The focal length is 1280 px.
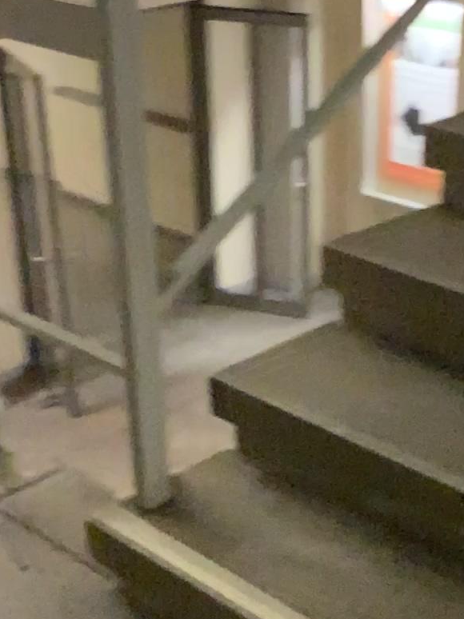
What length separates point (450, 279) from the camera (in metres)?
2.19

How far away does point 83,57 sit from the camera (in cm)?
213

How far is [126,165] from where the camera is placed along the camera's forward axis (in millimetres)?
1911

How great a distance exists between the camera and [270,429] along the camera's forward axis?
7.14 feet

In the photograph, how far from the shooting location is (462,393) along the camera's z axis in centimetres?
217

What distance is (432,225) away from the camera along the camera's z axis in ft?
8.18

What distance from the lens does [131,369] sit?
2051 millimetres

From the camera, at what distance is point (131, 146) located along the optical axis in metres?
1.90

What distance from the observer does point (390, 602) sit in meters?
1.87
